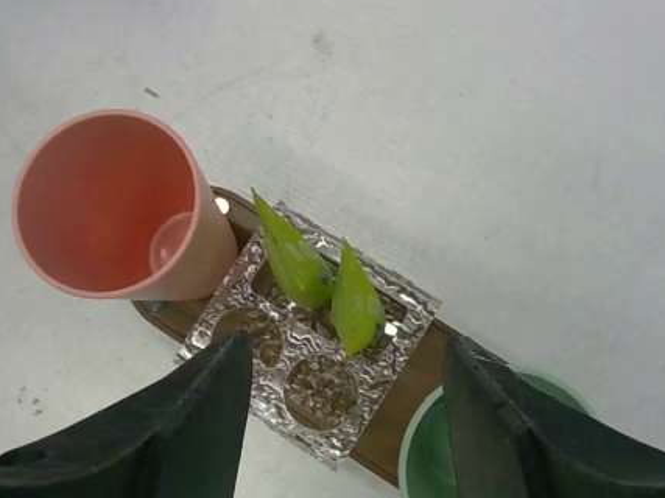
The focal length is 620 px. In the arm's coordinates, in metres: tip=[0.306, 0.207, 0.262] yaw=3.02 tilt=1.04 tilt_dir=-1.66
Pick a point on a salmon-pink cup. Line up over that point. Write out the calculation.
Salmon-pink cup: at (111, 204)
Where the gripper would land: (364, 364)
Offset right in the picture ≈ -0.144 m
Offset up in the picture ≈ 0.089 m
Picture right, in the arm's axes = (cos(yaw), sin(yaw)) = (cos(3.02), sin(3.02)) = (-0.993, 0.121)
Picture up, in the arm's axes = (-sin(yaw), cos(yaw)) = (-0.121, -0.993)
Move = offset right × picture right + offset up × picture up = -0.144 × (-0.993, 0.121) + 0.089 × (-0.121, -0.993) = (0.132, -0.106) m
Goal = tip + move = (0.306, 0.207) + (0.132, -0.106) = (0.438, 0.101) m
Distance to move = √(0.132² + (-0.106)²) = 0.169 m
Lined up before the move (within 0.02 m)? 0.169 ≥ 0.02, so no
